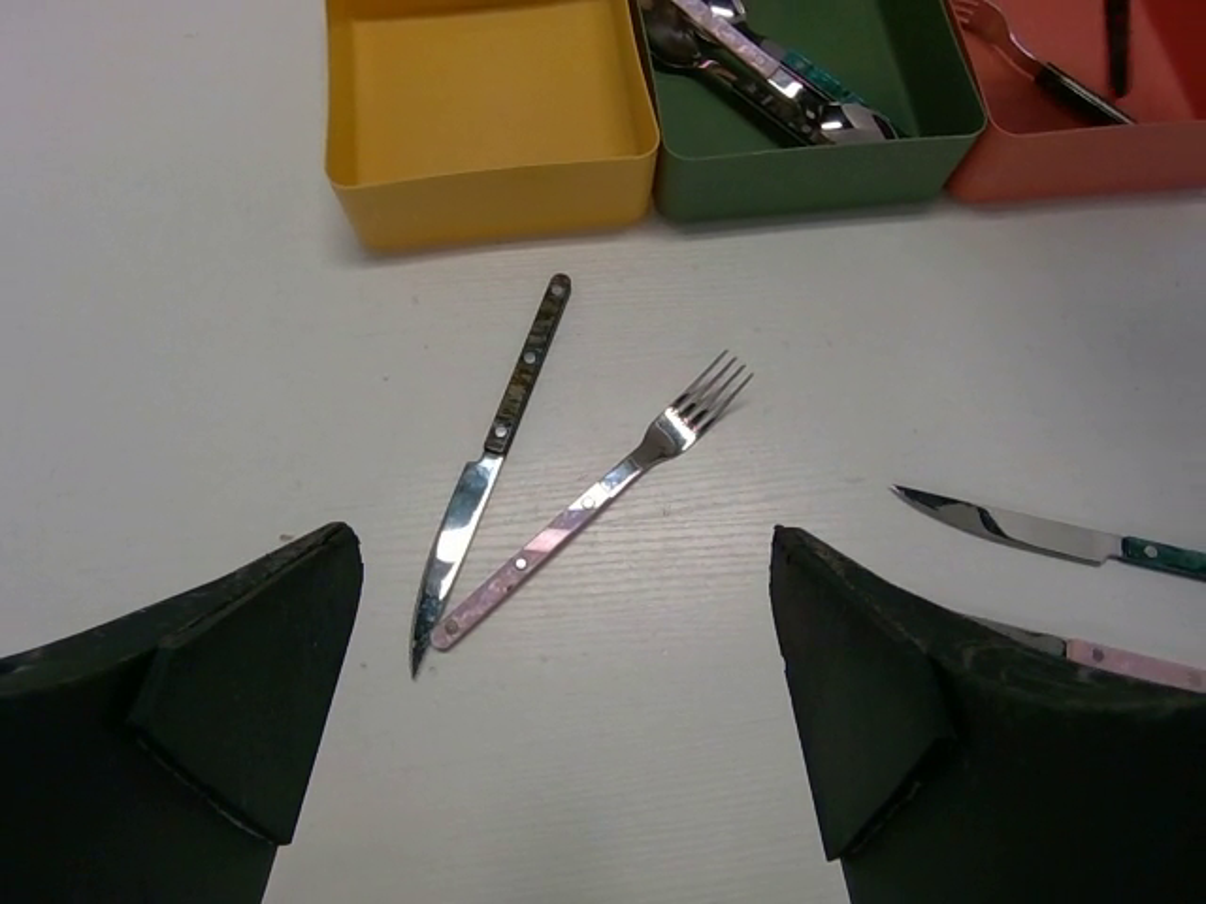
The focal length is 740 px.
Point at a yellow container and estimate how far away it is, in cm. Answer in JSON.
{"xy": [492, 179], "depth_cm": 39.9}
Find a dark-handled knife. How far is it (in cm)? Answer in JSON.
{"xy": [494, 443], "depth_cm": 39.6}
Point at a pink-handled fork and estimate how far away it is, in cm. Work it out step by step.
Location: (594, 498)
Endpoints: (440, 651), (743, 364)
Size in pixels = √((743 - 440)² + (651 - 364)²) = 417 px
Real size ≈ 22.3 cm
Distance = focal length · real size / size in pixels = 740 · 22.3 / 417 = 39.6 cm
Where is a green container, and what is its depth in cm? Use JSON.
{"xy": [811, 179], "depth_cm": 42.3}
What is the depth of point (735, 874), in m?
0.334
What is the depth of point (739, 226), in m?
0.451
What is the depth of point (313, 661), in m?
0.124
